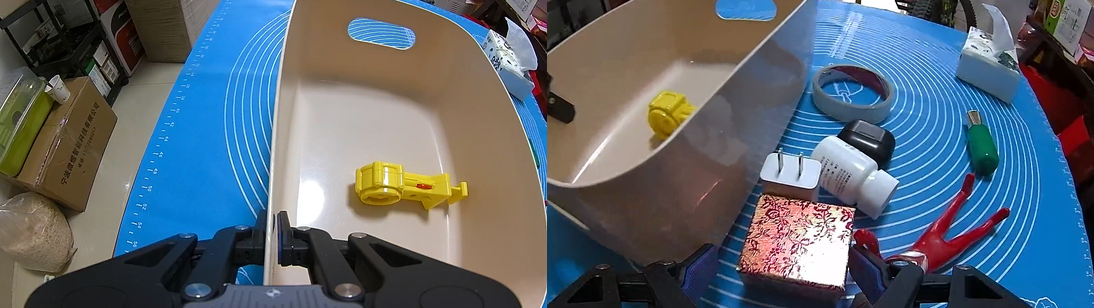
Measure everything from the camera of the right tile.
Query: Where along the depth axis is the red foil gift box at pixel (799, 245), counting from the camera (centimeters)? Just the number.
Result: 15.3
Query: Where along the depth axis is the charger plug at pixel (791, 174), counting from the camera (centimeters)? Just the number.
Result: 17.3
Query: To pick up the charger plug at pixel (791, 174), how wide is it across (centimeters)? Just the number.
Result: 3.5
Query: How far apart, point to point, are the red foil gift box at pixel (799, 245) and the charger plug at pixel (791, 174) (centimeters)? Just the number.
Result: 4.3
